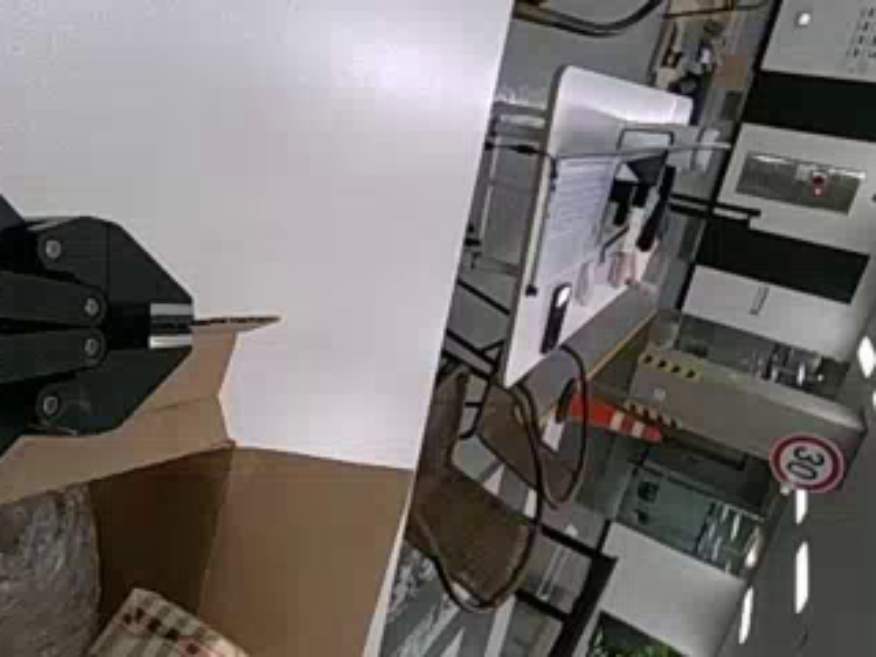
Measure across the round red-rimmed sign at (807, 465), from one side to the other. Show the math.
True size ≈ 41.7 cm
Edges: (807, 436), (807, 491)
Size in the image = 491 - 436 = 55 px
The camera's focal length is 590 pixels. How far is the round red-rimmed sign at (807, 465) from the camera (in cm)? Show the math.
Distance from the camera = focal length · true size / size in the image = 590 · 41.7 / 55 = 447.3 cm
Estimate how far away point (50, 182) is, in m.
0.247
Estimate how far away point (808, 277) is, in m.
8.888
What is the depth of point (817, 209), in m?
8.675
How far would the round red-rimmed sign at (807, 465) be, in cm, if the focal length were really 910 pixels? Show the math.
Distance from the camera = focal length · true size / size in the image = 910 · 41.7 / 55 = 689.9 cm
